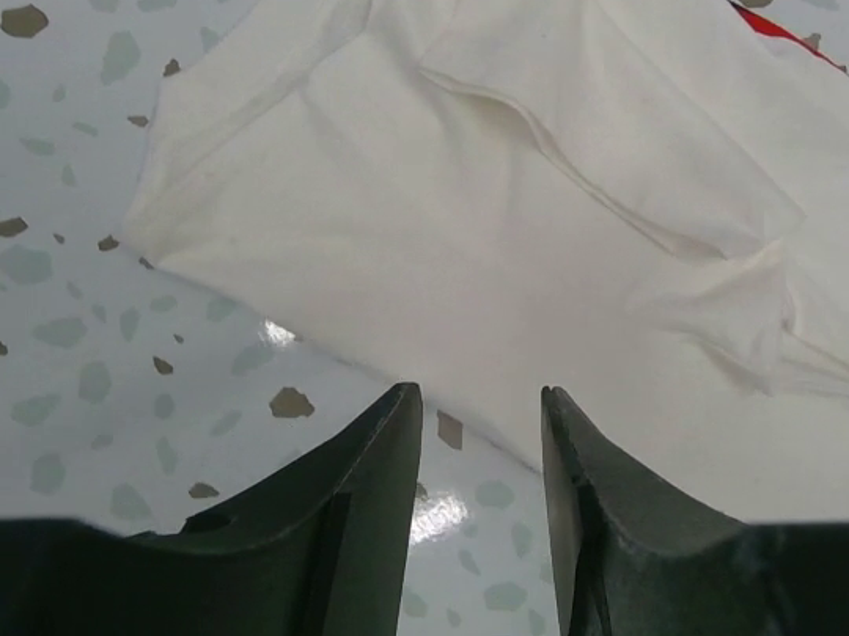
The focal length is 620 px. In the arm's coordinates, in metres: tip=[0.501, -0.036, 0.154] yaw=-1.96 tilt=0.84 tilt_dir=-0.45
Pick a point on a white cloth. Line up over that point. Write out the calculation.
White cloth: at (491, 153)
Going straight down, the gripper lands at: (471, 345)
Error right in the image ≈ 0.009 m
Error up in the image ≈ 0.090 m
Image right, in the arm's axes = (cos(yaw), sin(yaw)) = (cos(-1.96), sin(-1.96)) = (-0.379, -0.925)
Image up, in the arm's axes = (-sin(yaw), cos(yaw)) = (0.925, -0.379)
Move = error right × image right + error up × image up = 0.009 × (-0.379, -0.925) + 0.090 × (0.925, -0.379) = (0.080, -0.042) m
New position = tip + move = (0.501, -0.036) + (0.080, -0.042) = (0.581, -0.078) m
Length of the move = √(0.080² + (-0.042)²) = 0.090 m
Lined up to begin with (within 0.02 m)? 0.090 ≥ 0.02, so no
